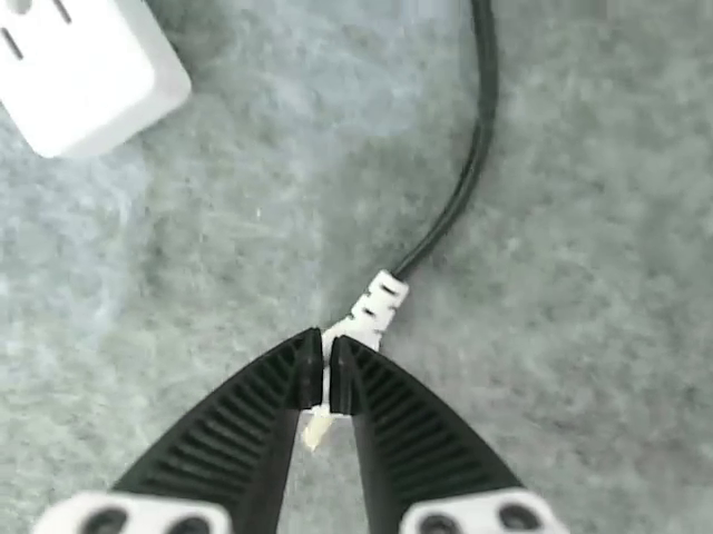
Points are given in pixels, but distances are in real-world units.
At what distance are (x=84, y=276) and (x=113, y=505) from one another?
0.247 ft

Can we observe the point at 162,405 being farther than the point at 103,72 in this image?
Yes

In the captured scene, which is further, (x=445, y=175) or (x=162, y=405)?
(x=162, y=405)

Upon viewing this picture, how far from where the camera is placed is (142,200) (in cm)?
12.3

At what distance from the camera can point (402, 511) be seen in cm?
7.8

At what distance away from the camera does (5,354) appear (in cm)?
13.8

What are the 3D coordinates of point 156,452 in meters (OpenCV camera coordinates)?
(-0.036, 0.031, 0.085)

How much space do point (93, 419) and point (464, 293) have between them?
0.364ft

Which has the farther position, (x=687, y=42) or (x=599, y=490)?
(x=599, y=490)

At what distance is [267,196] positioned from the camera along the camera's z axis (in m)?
0.122

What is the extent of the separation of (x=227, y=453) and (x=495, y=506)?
45 mm

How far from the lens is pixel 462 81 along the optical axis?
0.369 feet

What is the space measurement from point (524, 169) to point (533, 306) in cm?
3.6

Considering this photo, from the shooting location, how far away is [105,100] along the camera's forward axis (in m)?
0.093

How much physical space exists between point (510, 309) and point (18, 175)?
4.96 inches

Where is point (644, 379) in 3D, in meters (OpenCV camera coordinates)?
(0.075, 0.031, 0.137)

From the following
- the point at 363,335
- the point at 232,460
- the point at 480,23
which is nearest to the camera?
the point at 232,460

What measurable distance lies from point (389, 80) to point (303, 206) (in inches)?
1.39

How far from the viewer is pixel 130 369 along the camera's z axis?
5.45 inches

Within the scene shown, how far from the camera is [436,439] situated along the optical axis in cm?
9.2

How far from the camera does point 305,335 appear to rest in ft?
0.404

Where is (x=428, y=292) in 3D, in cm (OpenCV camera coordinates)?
(1.6, 0.6, 12.9)

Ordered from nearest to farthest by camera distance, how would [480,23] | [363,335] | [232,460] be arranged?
[232,460]
[480,23]
[363,335]
